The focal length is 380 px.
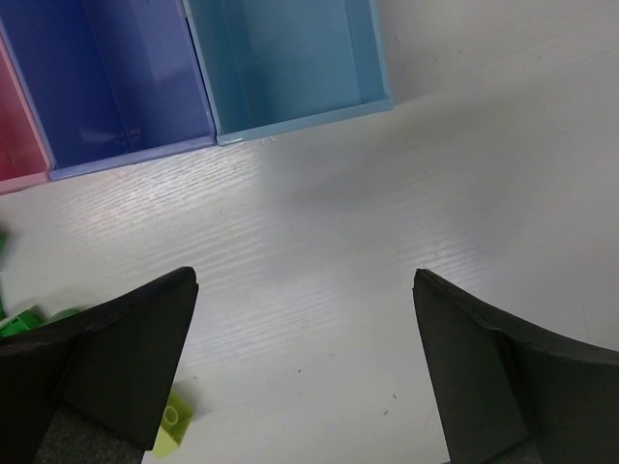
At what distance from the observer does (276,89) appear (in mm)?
219

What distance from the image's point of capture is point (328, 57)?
215 millimetres

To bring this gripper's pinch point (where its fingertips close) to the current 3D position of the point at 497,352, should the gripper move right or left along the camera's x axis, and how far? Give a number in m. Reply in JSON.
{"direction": "right", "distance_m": 0.044}

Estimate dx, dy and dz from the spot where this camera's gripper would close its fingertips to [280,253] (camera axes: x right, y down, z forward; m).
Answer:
(-0.019, -0.003, 0.097)

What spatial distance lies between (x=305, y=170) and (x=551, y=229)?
16.3 centimetres

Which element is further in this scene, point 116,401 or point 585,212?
point 585,212

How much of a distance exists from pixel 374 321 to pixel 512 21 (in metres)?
0.199

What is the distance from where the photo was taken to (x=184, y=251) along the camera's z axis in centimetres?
24.6

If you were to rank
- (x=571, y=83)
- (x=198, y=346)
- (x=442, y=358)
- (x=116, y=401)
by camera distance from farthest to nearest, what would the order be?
1. (x=198, y=346)
2. (x=571, y=83)
3. (x=442, y=358)
4. (x=116, y=401)

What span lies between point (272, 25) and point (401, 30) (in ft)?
0.239

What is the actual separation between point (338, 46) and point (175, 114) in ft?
0.335

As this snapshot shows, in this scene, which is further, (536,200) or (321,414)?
(321,414)

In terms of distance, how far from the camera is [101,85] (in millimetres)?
208

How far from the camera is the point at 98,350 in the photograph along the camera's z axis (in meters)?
0.085

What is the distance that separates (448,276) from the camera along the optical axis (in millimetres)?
251

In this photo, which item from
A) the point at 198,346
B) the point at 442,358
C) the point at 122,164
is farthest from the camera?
the point at 198,346

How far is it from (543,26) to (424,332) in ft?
0.631

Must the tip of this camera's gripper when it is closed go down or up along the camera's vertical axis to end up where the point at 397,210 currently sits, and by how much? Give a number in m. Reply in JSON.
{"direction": "up", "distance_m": 0.031}

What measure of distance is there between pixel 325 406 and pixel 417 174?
0.583ft

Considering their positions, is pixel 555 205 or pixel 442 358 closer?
pixel 442 358

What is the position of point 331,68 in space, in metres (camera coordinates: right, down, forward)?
(0.007, -0.092, 0.216)

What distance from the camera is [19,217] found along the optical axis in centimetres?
24.0

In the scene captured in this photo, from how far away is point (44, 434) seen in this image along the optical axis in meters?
0.070

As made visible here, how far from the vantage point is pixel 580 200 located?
0.237 meters

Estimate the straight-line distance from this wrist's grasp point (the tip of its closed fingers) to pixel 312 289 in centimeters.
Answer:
10.6

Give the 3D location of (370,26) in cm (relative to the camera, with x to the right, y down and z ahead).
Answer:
(2.1, -8.2, 15.3)

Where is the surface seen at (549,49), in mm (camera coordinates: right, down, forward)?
(133, -103, 215)
